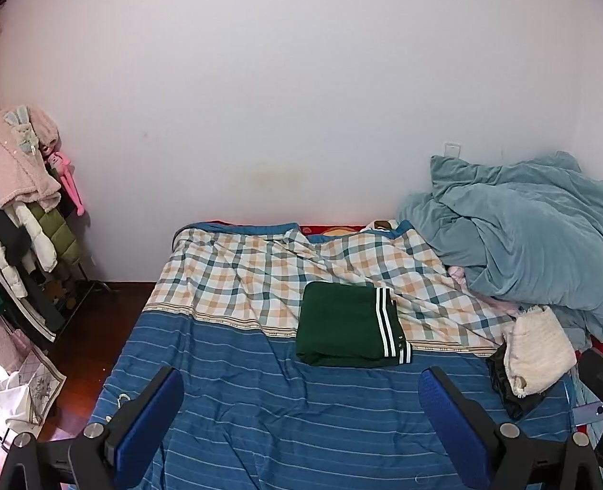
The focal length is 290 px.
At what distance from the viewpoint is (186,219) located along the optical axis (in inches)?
53.86

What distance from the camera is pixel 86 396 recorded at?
1.040 metres

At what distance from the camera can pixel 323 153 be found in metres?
1.160

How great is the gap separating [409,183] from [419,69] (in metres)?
0.500

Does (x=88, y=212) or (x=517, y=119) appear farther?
(x=88, y=212)

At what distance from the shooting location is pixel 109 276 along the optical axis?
1.622 meters

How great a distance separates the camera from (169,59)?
947 millimetres

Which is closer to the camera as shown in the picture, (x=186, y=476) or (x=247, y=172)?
(x=186, y=476)

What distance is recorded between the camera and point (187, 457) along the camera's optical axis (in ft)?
1.725

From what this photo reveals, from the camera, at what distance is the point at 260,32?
89.3cm

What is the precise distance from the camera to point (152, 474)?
0.470 m

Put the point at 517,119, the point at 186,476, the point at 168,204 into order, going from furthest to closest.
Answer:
the point at 168,204 → the point at 517,119 → the point at 186,476

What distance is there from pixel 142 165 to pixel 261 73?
2.300 feet

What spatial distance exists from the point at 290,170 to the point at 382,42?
2.181 ft

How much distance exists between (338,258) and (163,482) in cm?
96.4

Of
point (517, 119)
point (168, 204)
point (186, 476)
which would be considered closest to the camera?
point (186, 476)

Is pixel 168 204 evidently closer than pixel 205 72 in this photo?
No

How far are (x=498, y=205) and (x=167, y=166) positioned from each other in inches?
53.48

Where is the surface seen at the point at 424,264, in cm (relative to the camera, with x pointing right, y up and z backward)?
(44.7, -6.2, -99.4)

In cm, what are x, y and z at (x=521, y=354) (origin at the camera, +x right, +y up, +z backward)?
(61.9, -28.1, -59.9)

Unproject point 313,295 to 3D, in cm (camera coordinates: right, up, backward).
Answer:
(3.7, -16.0, -90.9)

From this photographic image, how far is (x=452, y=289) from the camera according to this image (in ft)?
2.980

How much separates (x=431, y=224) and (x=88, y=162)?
1672 millimetres
